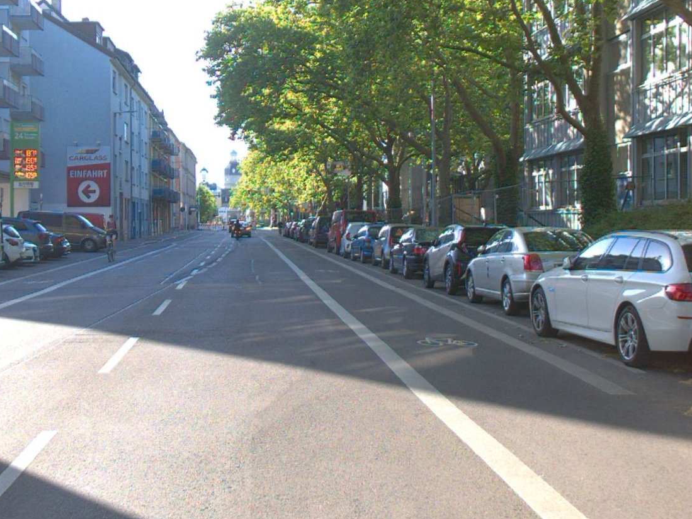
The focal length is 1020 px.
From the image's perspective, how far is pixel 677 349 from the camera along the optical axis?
11.2m

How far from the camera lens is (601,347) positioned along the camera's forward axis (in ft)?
43.1

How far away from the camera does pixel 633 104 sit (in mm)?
34950

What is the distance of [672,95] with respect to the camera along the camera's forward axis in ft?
105

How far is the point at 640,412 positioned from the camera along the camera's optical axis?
8.86m

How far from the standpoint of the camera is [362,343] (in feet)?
43.0

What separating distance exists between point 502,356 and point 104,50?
61790mm

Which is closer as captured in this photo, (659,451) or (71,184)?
(659,451)

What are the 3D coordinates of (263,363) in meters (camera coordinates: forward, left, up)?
(11.21, 0.91, -1.09)

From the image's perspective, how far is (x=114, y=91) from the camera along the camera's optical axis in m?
72.5

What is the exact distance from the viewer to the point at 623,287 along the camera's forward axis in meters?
12.0

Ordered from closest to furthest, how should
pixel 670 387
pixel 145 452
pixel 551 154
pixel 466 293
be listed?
pixel 145 452, pixel 670 387, pixel 466 293, pixel 551 154

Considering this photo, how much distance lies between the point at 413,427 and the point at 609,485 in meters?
1.94

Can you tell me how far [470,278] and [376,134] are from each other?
44.3 m

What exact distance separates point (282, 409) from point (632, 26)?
29462mm

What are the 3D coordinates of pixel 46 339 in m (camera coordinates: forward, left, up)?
(13.28, 3.97, -1.01)

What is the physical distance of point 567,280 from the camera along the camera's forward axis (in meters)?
13.7

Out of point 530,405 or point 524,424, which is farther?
point 530,405

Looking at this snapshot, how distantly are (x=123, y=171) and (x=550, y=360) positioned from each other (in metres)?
67.9

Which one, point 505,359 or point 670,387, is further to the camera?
point 505,359

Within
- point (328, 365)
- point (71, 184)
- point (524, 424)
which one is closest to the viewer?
point (524, 424)

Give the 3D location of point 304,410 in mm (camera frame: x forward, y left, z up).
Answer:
(8633, 352, -1214)

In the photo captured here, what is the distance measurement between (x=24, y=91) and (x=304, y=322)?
177 feet
